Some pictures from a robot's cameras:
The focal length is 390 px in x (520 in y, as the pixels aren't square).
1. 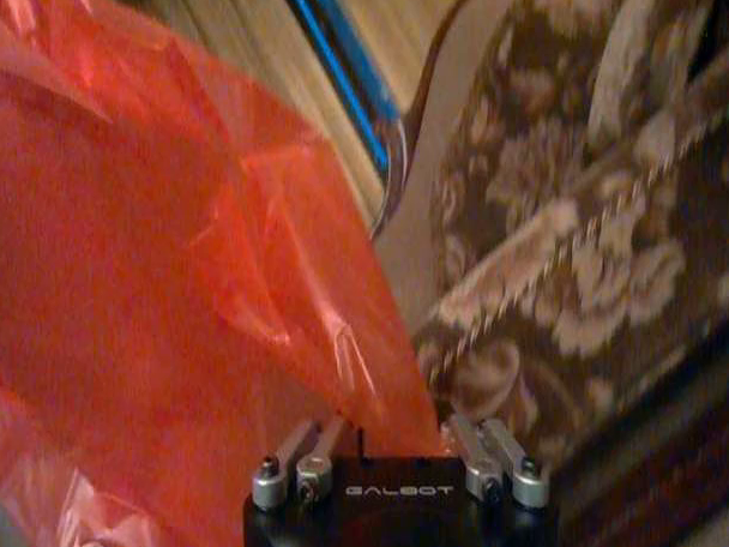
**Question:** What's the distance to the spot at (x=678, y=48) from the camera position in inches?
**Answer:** I'd say 29.5in.

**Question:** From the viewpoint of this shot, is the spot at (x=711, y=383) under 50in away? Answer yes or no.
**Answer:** Yes.

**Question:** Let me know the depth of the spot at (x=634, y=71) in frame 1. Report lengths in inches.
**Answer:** It's 32.5in away.

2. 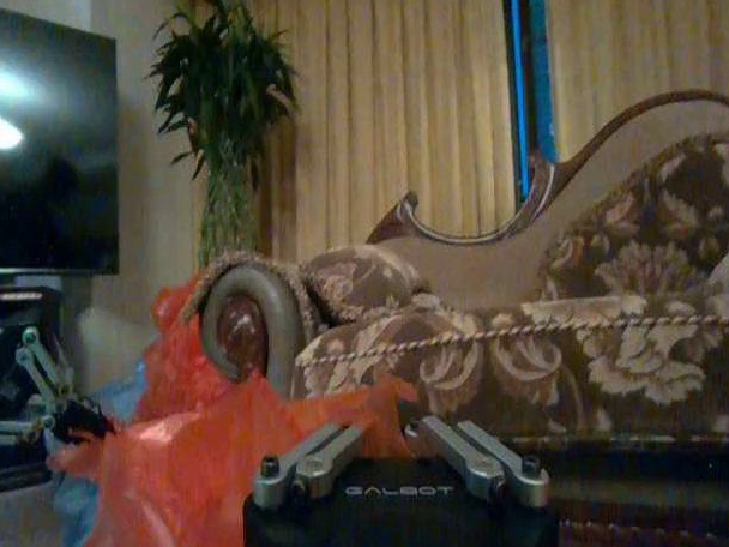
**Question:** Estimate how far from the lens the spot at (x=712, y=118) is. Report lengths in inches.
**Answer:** 59.9in.

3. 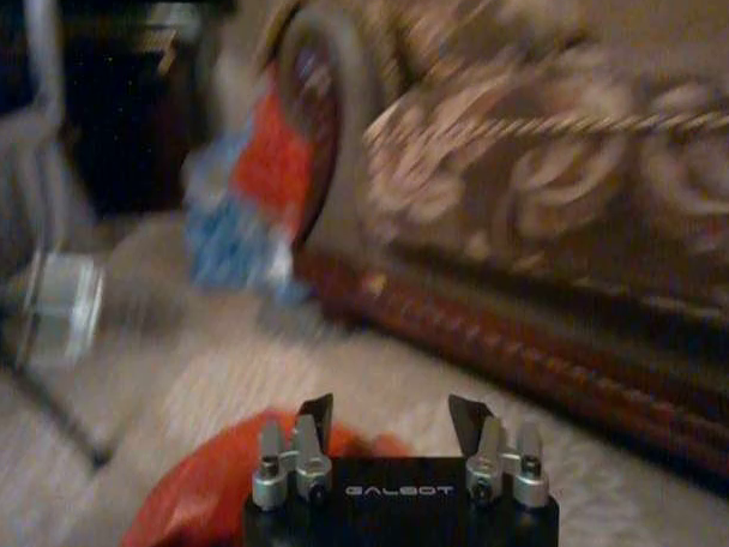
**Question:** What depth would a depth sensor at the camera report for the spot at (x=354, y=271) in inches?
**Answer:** Estimated at 37.6in.

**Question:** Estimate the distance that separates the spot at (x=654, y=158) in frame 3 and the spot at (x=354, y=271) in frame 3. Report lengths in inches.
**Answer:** About 24.5in.

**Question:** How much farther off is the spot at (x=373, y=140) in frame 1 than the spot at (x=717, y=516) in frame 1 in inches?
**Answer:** 63.0in.

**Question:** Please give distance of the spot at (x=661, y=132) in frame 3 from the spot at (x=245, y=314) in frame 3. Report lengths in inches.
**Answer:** The distance is about 36.5in.

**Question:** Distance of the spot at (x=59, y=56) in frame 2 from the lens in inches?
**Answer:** 76.3in or so.

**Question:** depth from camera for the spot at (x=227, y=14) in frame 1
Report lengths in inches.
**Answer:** Roughly 85.3in from the viewpoint.

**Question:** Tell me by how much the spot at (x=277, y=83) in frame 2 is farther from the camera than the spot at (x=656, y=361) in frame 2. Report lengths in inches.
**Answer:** The gap is 61.3in.

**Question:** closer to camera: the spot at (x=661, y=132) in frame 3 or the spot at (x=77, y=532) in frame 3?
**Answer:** the spot at (x=661, y=132) in frame 3

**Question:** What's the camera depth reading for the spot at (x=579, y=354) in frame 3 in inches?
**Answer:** Depth: 25.3in.

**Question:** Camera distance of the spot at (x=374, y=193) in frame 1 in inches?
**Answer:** It's roughly 79.6in from the lens.

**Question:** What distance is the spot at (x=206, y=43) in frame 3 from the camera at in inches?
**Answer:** The spot at (x=206, y=43) in frame 3 sits about 81.2in away.

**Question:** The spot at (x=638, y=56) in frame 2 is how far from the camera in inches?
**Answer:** Somewhere near 83.6in.

